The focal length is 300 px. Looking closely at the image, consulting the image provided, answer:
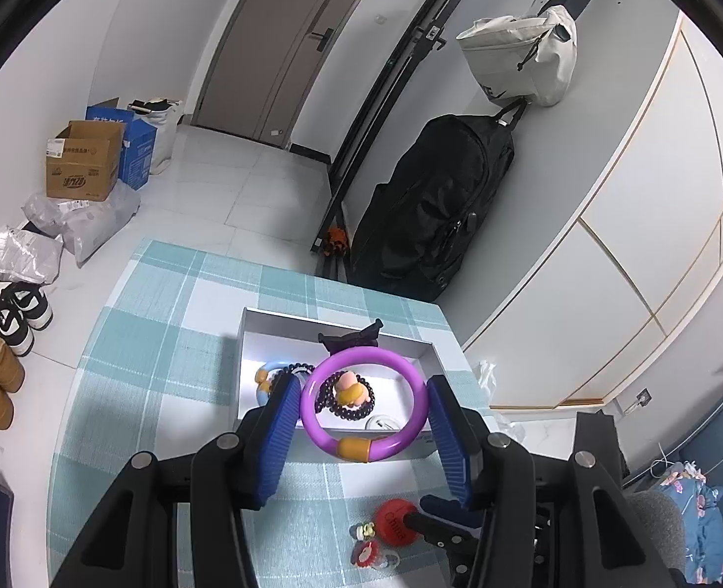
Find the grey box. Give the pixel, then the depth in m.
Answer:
(258,327), 0.234 m

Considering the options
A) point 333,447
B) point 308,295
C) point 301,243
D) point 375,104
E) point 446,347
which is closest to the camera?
point 333,447

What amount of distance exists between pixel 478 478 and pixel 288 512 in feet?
0.557

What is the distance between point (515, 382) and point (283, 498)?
0.744 m

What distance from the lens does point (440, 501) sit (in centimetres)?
19.2

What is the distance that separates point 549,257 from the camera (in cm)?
44.7

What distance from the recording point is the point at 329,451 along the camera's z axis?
102 mm

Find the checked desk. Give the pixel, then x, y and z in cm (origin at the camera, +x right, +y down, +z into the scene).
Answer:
(163, 346), at (-17.0, 4.3, 22.0)

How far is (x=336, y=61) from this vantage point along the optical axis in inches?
71.54

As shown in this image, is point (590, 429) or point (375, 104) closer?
point (590, 429)

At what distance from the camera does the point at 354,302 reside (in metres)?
0.398

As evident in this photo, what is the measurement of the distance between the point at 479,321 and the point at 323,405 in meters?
0.391

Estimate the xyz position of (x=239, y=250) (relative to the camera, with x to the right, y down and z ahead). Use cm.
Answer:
(-45.0, -16.3, 106.2)

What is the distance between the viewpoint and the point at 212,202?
3.987ft

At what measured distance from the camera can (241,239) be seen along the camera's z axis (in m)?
1.120

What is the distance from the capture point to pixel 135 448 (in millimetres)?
147

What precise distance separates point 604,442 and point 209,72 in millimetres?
2696

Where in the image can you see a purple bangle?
[364, 404]

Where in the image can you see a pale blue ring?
(268,374)

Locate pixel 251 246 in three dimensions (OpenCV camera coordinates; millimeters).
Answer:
(-423, -187, 1111)

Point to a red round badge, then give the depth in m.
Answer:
(393, 521), 0.183 m

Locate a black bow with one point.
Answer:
(356, 337)

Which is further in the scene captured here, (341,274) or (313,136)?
(313,136)
